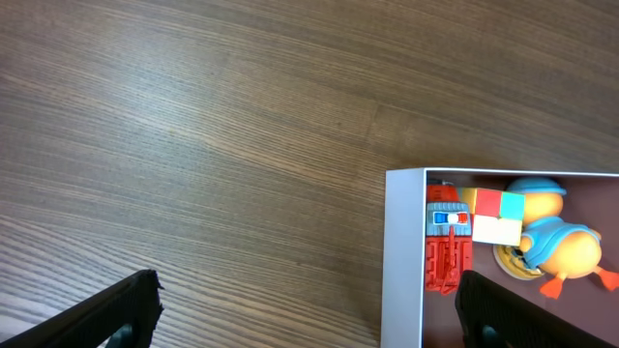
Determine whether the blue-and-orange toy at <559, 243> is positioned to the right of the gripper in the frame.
yes
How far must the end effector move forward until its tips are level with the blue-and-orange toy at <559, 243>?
Approx. 15.4 centimetres.
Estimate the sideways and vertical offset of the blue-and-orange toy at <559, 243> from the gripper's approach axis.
22.5 centimetres to the right, 10.6 centimetres down.
